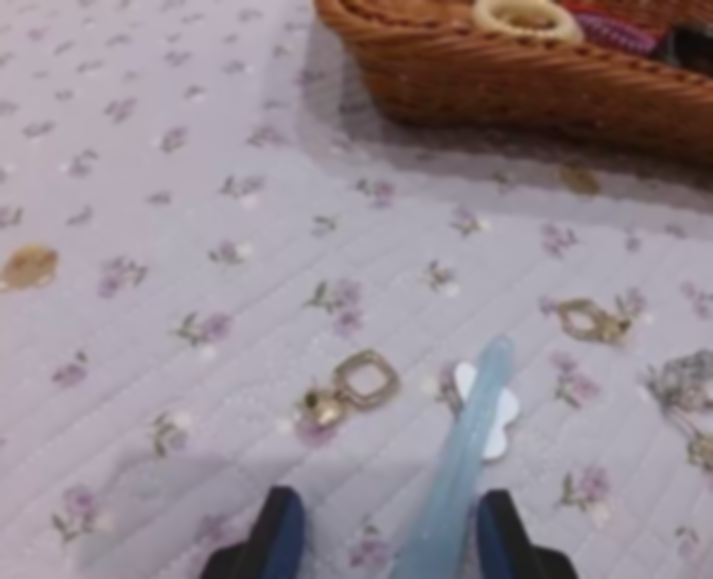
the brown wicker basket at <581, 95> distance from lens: 0.20 m.
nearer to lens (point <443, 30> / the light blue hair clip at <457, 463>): The light blue hair clip at <457, 463>.
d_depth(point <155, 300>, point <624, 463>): 0.02 m.
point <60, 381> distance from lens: 0.13 m.
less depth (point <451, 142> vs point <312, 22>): Point <451, 142>.
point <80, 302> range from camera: 0.15 m.
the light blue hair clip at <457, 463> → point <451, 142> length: 0.14 m.
